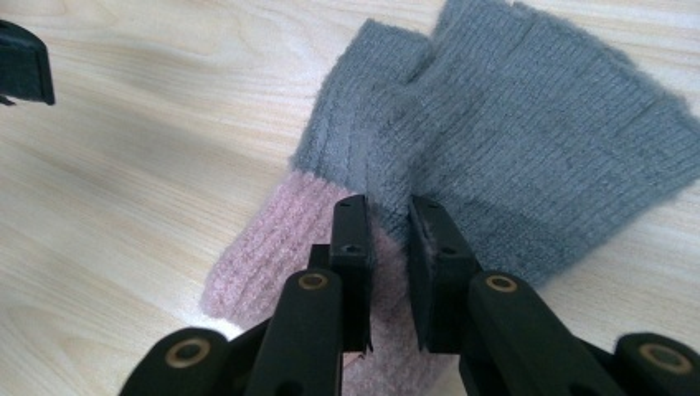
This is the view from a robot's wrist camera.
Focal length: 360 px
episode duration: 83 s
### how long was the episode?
83 s

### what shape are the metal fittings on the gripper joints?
They are round, ring-like fittings.

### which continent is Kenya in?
Kenya is in Africa.

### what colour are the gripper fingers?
Black

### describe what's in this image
A black gripper is positioned over a ribbed knit item, grey with a pink section, lying on a light wood-grain surface.

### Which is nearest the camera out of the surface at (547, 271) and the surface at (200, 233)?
the surface at (547, 271)

